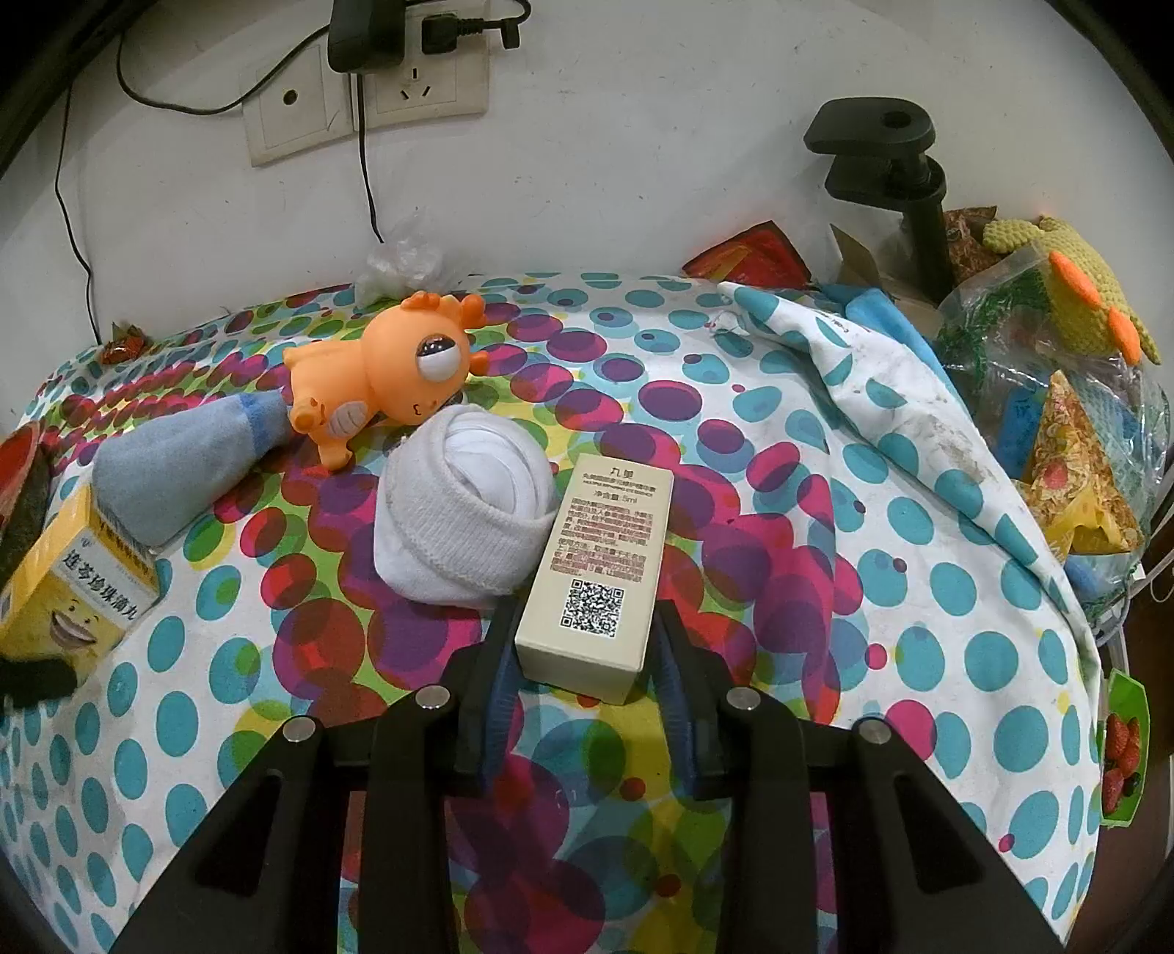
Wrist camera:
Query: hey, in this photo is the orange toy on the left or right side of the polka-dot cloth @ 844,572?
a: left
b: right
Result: a
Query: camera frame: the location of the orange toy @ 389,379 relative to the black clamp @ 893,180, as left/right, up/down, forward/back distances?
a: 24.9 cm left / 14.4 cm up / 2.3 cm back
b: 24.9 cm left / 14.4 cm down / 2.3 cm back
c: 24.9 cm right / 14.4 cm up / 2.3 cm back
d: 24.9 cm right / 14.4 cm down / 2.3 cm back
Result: b
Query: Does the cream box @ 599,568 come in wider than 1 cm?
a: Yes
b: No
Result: a
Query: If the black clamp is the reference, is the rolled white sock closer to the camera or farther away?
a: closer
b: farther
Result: a
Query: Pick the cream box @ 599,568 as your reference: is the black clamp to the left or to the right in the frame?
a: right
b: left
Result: a
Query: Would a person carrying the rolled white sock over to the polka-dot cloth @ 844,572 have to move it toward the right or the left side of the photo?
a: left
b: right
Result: b
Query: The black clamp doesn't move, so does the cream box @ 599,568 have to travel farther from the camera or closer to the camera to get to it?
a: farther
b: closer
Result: a
